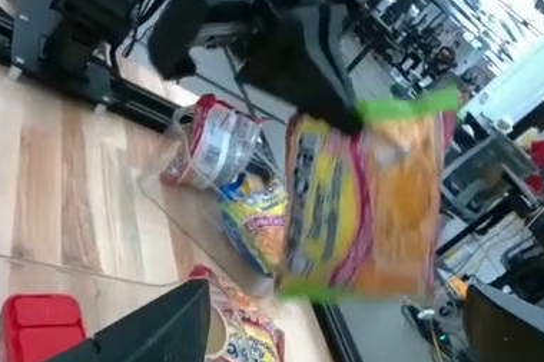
the red box seen at column 36, row 329 distance from the ramen packet seen at column 361, row 178 (centimeters)	22
the ramen packet seen at column 361, row 178 distance to camera (centimeters)	29
depth at the red box seen at column 36, row 329 (centimeters)	29
